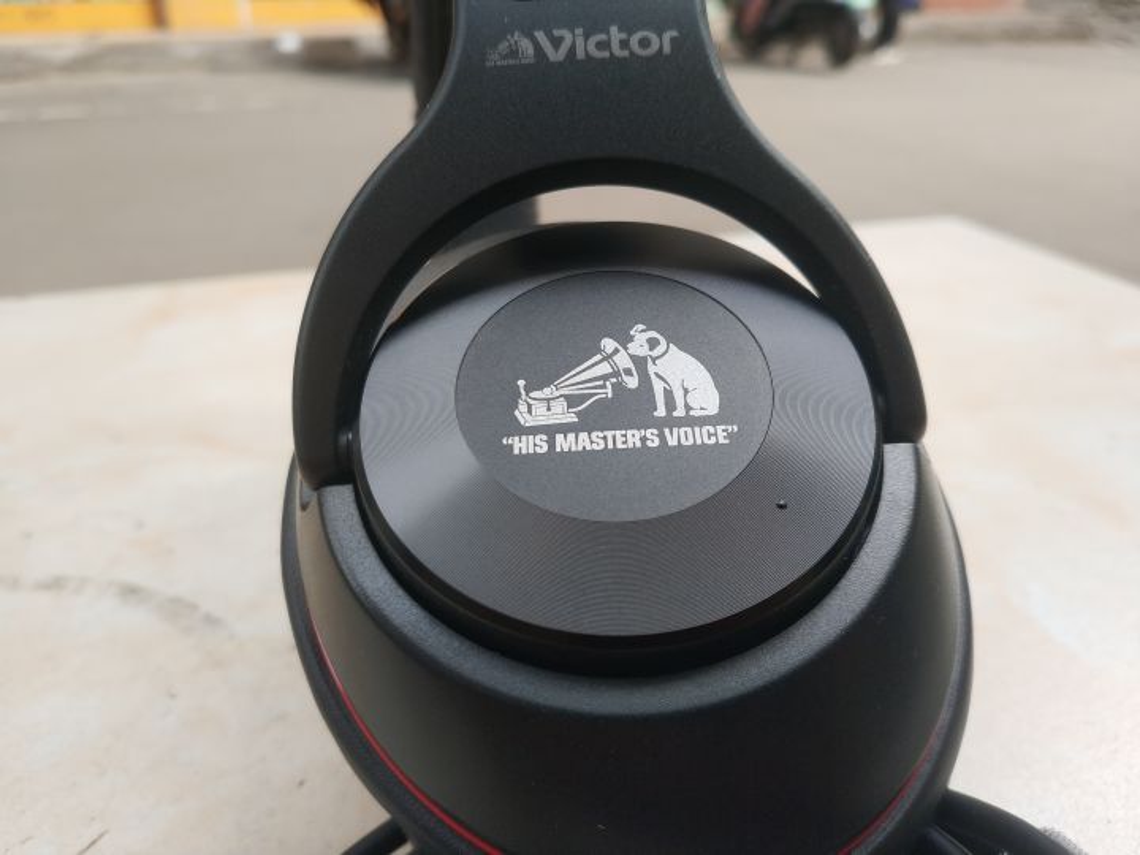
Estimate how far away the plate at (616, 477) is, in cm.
11.5
